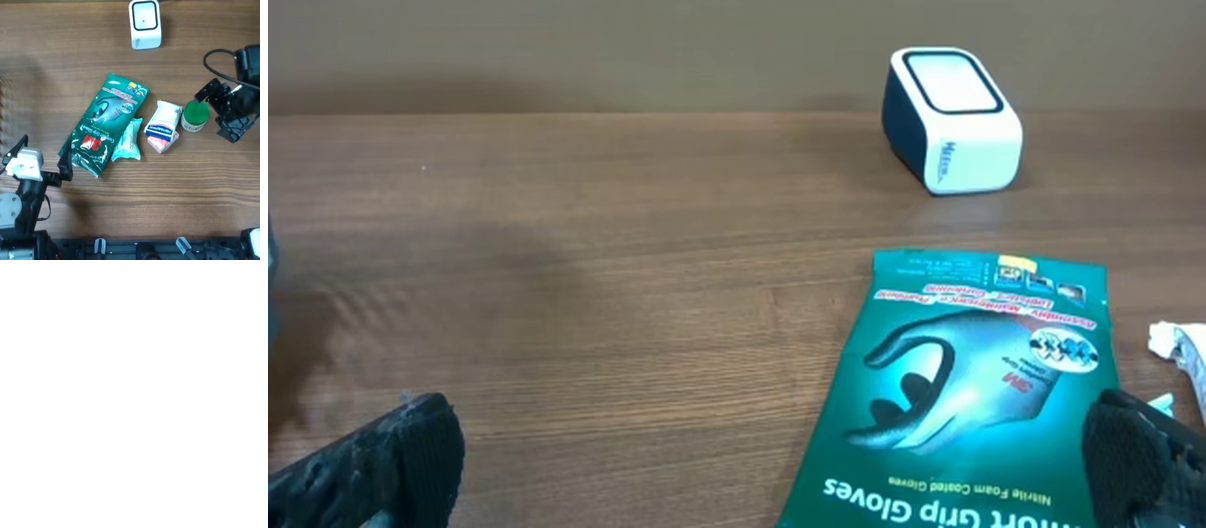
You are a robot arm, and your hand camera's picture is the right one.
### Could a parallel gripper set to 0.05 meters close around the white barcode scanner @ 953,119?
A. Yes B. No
B

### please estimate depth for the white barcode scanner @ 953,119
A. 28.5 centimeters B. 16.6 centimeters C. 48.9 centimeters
C

